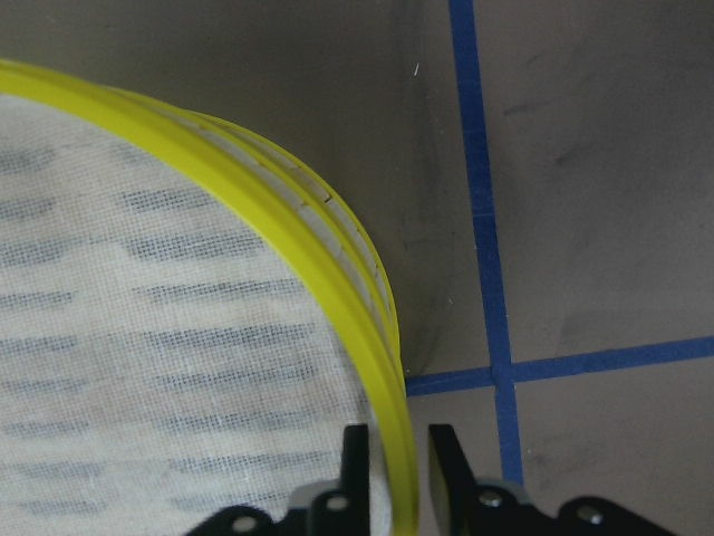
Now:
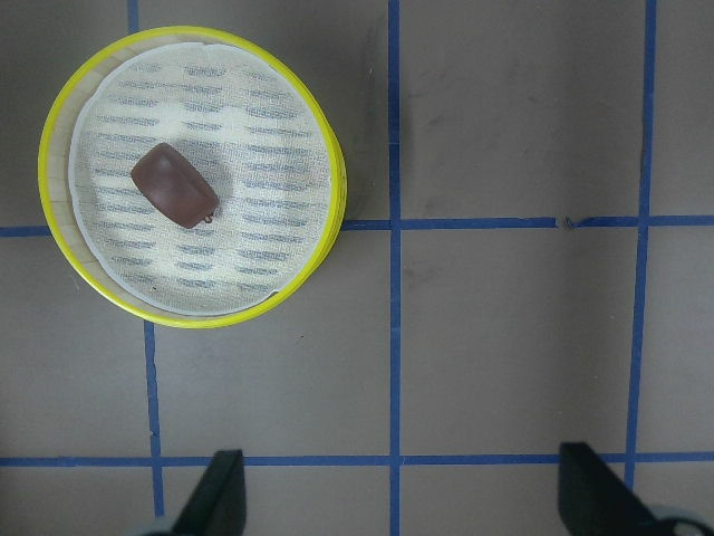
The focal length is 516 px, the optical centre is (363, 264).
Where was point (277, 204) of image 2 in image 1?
[247, 466]
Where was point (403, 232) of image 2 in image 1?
[519, 387]
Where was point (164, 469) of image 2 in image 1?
out of view
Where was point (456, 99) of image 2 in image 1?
[610, 105]
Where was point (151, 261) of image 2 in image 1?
out of view
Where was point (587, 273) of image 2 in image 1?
out of view
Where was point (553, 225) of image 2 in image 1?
out of view
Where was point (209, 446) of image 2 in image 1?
out of view
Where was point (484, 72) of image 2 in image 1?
[668, 34]
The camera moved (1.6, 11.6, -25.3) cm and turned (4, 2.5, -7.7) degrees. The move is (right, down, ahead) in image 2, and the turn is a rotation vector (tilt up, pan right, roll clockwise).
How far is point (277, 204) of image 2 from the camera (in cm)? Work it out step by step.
In image 1: (247, 466)
Lens distortion: small
With the camera's turn undone = (247, 466) rotated by (-4, -2.5, 7.7) degrees = (190, 492)
Disparity in y = 492 - 204 = 288 px
Pixels from centre = 492 - 264 = 228 px
Depth = (focal length * move down - pixels from centre * move ahead) / disparity = (516 * 11.6 - 228 * (-25.3)) / 288 = (5985.6 - (-5768.4)) / 288 = 11754 / 288 = 40.8 cm
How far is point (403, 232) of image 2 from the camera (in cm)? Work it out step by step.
In image 1: (519, 387)
Lens distortion: small
With the camera's turn undone = (519, 387) rotated by (-4, -2.5, 7.7) degrees = (477, 443)
Disparity in y = 443 - 232 = 211 px
Pixels from centre = 443 - 264 = 179 px
Depth = (focal length * move down - pixels from centre * move ahead) / disparity = (516 * 11.6 - 179 * (-25.3)) / 211 = (5985.6 - (-4528.7)) / 211 = 10514.3 / 211 = 49.8 cm
